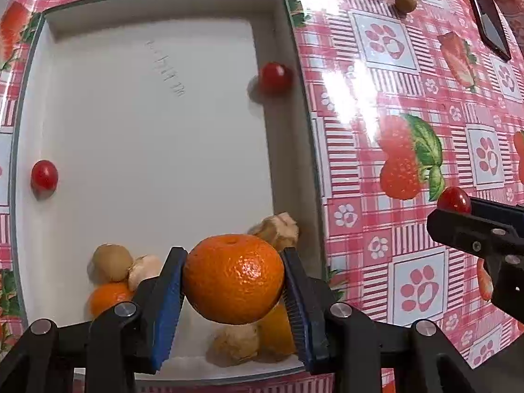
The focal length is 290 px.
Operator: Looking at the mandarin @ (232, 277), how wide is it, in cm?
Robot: 3.8 cm
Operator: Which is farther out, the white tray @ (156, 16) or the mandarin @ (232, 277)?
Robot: the white tray
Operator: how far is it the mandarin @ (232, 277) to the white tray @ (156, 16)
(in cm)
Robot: 22.8 cm
